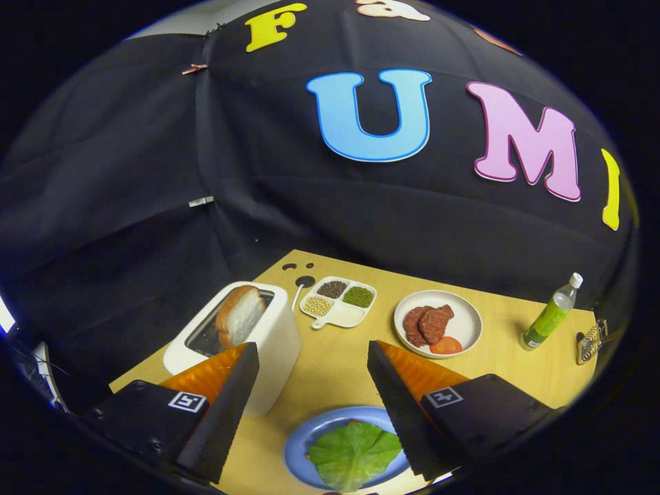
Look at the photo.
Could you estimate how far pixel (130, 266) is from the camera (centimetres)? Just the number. 53.4
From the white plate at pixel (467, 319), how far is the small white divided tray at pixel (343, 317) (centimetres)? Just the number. 28.9
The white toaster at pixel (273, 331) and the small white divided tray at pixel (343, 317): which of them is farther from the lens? small white divided tray
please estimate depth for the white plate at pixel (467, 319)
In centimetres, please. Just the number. 41.7
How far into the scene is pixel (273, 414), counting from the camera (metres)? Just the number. 0.257
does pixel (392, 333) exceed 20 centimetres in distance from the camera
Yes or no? yes
